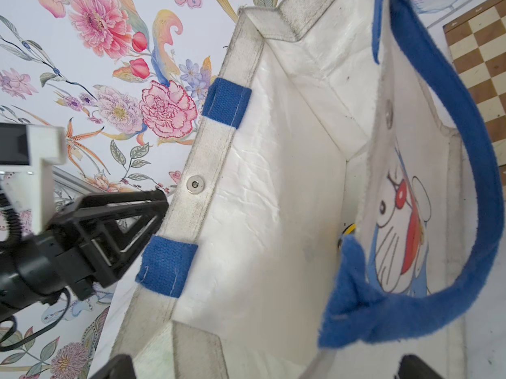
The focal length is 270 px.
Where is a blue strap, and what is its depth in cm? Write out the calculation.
Location: (228, 96)
Endpoints: (206, 94), (245, 109)
Apparent size = sqrt((245 - 206)^2 + (109 - 94)^2) = 42 px
Physical size ≈ 3.6 cm
Depth = focal length * physical size / apparent size = 270 * 3.6 / 42 = 23.1 cm
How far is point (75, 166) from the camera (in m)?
0.81
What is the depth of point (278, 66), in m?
0.26
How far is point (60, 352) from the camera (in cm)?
71.9
